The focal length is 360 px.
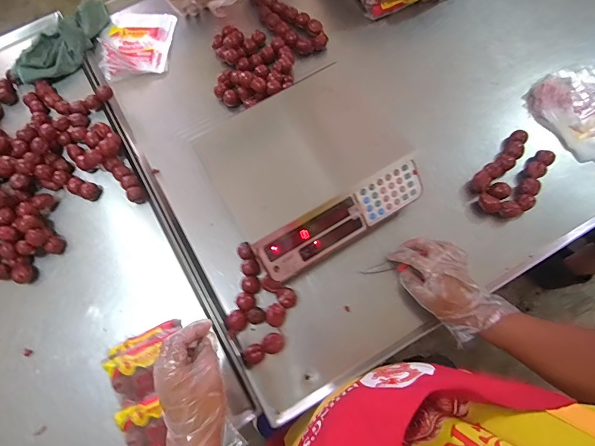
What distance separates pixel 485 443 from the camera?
0.27 metres

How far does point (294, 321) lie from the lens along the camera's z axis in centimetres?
70.0

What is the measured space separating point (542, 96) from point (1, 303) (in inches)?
48.99

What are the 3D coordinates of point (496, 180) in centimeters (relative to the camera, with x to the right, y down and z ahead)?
(40.9, -8.8, 77.6)

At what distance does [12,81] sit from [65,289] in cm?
54.7

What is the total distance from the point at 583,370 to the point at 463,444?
33.7cm

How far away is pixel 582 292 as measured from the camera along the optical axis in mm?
1620

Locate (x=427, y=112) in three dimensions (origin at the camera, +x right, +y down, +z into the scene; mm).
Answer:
(379, -325, 1088)

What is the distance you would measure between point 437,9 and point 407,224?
2.064 ft

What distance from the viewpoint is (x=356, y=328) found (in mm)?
737

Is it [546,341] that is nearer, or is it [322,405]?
[546,341]

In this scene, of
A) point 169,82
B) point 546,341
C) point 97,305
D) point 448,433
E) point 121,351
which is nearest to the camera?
point 448,433

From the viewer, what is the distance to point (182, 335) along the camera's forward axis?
479mm

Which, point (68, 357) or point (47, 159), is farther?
point (47, 159)

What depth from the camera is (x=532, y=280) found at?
5.447 ft

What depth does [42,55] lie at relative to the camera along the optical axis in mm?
811

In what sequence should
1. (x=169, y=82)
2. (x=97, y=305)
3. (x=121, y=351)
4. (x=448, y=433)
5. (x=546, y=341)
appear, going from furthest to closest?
(x=169, y=82), (x=97, y=305), (x=121, y=351), (x=546, y=341), (x=448, y=433)

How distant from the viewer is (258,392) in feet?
2.14

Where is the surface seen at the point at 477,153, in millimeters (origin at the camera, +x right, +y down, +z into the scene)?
(473, -185, 989)

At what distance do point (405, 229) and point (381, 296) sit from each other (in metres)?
0.14

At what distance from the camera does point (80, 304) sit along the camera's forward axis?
70.7 cm

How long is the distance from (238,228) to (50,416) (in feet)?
1.60

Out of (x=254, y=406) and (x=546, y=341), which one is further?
(x=254, y=406)
